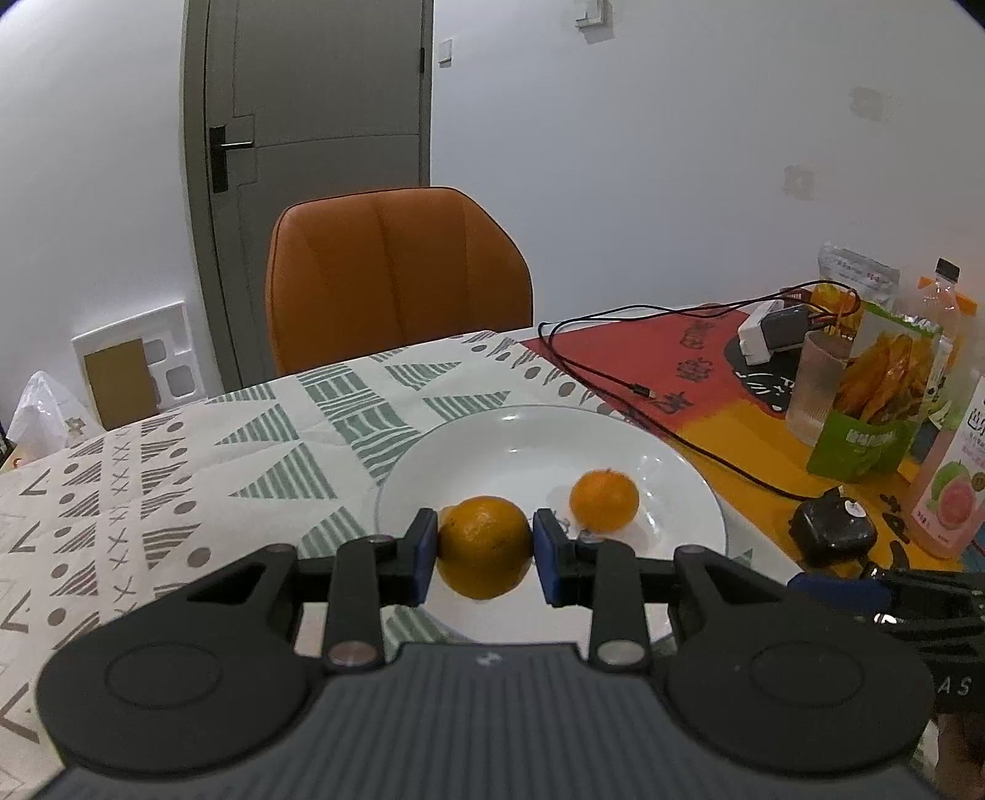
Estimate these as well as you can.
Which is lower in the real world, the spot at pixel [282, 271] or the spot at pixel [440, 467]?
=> the spot at pixel [440, 467]
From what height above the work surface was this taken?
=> 8.5 inches
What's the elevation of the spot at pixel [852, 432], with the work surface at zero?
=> 2.1 inches
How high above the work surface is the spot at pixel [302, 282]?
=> 1.5 inches
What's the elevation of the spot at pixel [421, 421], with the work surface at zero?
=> 0.0 inches
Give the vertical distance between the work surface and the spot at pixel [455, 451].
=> 1.1 inches
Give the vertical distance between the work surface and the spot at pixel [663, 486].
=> 1.0 inches
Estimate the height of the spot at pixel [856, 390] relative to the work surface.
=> 3.5 inches
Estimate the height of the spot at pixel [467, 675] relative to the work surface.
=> 6.2 inches
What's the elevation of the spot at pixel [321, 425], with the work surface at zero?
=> 0.0 inches
